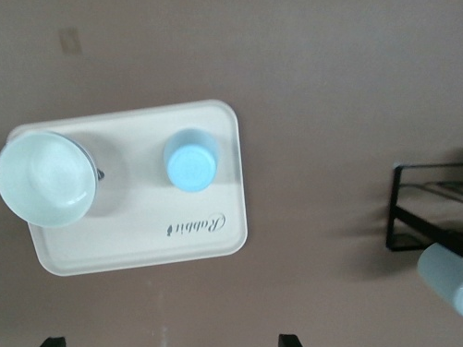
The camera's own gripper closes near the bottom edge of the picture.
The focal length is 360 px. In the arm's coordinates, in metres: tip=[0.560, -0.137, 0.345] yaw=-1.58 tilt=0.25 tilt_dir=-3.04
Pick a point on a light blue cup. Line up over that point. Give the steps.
Light blue cup: pixel (190, 152)
Going straight down, the gripper lands at: (181, 186)
Gap right in the picture ≈ 0.012 m
Gap up in the picture ≈ 0.038 m
Picture right, in the arm's axes = (cos(yaw), sin(yaw)) = (cos(-1.58), sin(-1.58)) = (-0.009, -1.000)
Picture up, in the arm's axes = (-sin(yaw), cos(yaw)) = (1.000, -0.009)
Move = gap right · picture right + gap up · picture up = 0.012 · (-0.009, -1.000) + 0.038 · (1.000, -0.009) = (0.038, -0.012) m
Goal = tip + move = (0.560, -0.137) + (0.038, -0.012) = (0.598, -0.149) m
Distance to move = √(0.038² + (-0.012)²) = 0.040 m
Already lined up (within 0.02 m)? 0.040 ≥ 0.02, so no
